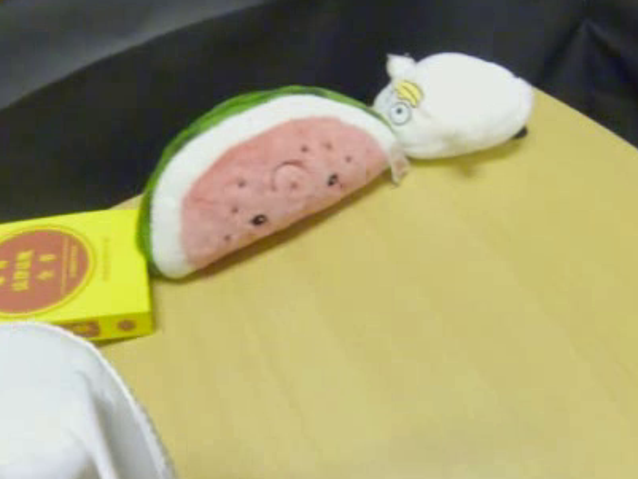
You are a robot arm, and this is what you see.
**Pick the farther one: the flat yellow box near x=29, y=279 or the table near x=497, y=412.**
Looks like the flat yellow box.

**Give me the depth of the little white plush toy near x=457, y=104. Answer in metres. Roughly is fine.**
Maybe 0.54 m.

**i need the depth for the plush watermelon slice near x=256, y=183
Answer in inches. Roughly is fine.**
About 19 in from the camera.

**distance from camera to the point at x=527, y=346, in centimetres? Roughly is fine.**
About 41 cm.

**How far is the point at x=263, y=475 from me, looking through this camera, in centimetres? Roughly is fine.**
It's roughly 35 cm from the lens.

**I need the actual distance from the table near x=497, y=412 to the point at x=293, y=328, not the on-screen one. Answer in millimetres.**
About 202 mm.

